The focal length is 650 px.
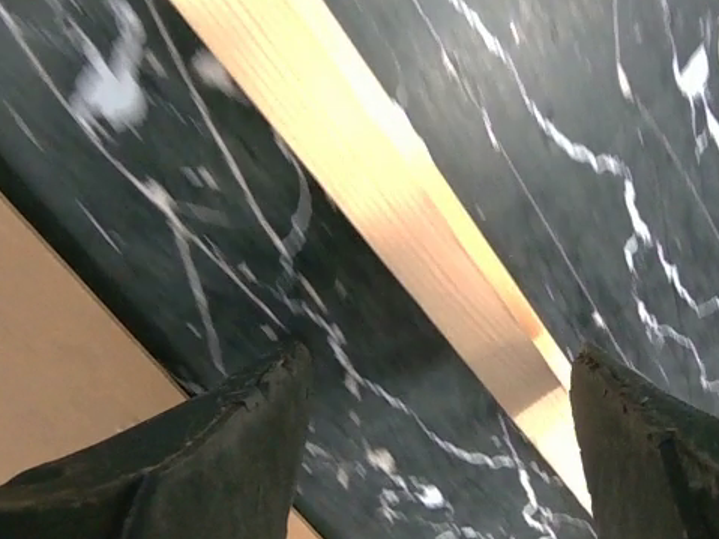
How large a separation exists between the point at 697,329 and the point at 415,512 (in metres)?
0.098

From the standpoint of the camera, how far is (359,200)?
0.452ft

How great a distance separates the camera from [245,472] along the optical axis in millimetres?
104

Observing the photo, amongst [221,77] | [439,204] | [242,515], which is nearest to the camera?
[242,515]

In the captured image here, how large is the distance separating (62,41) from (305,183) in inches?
1.90

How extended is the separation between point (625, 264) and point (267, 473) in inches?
4.09

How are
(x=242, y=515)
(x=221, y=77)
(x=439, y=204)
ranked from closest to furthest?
(x=242, y=515) → (x=221, y=77) → (x=439, y=204)

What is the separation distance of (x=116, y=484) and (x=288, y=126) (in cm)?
7.6

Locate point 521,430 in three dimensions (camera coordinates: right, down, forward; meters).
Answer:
(0.046, 0.046, 0.180)

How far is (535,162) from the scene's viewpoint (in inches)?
5.69

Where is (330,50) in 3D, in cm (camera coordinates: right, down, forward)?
(-0.5, -4.2, 12.5)

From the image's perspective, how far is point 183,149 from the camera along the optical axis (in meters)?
0.128

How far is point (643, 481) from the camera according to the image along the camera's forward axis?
0.089 metres

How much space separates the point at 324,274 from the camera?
0.477 feet

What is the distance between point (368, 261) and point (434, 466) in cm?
6.7

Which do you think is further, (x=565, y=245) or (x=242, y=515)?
(x=565, y=245)

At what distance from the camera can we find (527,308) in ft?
0.531

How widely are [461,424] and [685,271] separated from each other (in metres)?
0.075

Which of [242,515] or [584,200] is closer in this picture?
[242,515]

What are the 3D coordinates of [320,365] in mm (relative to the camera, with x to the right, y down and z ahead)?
(-9, 23, 155)

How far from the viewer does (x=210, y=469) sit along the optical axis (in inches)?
3.53

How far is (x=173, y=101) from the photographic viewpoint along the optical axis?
0.406 ft

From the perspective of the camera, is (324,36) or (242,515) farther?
(324,36)
